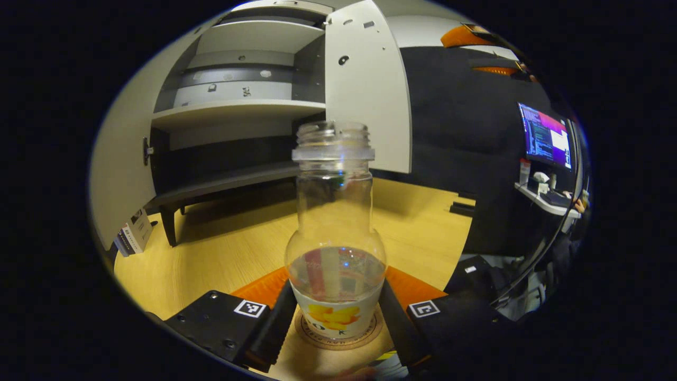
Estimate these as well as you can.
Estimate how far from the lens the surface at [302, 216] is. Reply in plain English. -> The surface at [302, 216] sits 9.0 centimetres from the camera.
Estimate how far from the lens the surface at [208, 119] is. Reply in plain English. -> The surface at [208, 119] sits 31.9 centimetres from the camera.
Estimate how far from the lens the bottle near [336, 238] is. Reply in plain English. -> The bottle near [336, 238] sits 8.5 centimetres from the camera.
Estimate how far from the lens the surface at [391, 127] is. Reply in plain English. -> The surface at [391, 127] sits 31.1 centimetres from the camera.
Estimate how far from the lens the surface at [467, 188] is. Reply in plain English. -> The surface at [467, 188] sits 97.7 centimetres from the camera.
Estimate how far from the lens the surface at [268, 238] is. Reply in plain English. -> The surface at [268, 238] sits 34.1 centimetres from the camera.
